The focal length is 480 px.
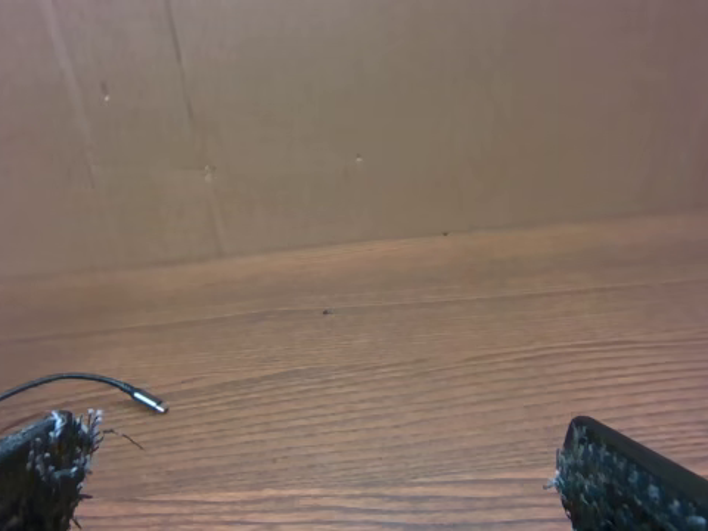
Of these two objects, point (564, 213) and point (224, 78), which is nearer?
point (224, 78)

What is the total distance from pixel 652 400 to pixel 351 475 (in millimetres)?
213

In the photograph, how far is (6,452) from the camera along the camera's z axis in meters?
0.071

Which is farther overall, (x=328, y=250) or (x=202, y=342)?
(x=328, y=250)

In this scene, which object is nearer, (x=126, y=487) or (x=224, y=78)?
(x=126, y=487)

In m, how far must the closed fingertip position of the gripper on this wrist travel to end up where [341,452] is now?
0.246

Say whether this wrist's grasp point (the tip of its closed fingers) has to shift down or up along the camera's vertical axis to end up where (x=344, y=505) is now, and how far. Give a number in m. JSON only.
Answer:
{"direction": "down", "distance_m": 0.109}

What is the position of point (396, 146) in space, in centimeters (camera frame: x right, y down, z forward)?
(5.0, -14.4, 58.2)

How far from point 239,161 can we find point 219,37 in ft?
0.461

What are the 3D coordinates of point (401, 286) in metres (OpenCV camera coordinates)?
(0.051, 0.023, 0.517)

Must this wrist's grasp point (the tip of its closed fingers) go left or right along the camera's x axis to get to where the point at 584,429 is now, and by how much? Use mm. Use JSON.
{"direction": "right", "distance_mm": 47}

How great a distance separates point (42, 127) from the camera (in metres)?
0.564

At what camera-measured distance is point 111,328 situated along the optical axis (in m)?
0.499

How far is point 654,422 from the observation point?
1.049ft

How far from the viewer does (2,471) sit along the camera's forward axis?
0.067 m

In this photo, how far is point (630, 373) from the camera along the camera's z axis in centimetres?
36.3

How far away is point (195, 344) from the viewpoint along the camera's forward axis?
45.7 centimetres

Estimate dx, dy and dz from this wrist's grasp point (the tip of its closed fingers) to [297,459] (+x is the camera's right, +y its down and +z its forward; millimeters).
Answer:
(-34, 96, 227)

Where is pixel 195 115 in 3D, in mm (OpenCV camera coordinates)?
(-190, -179, 562)

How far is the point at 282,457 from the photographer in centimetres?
32.3

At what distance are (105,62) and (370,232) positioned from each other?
37.5 cm

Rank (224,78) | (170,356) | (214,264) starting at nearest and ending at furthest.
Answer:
(170,356) < (224,78) < (214,264)

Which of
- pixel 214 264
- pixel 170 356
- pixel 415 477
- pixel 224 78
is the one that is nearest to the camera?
pixel 415 477

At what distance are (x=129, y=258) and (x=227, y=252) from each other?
0.453 feet

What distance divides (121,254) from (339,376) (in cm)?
40.6

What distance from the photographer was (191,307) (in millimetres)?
521

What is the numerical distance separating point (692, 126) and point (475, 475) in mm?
517
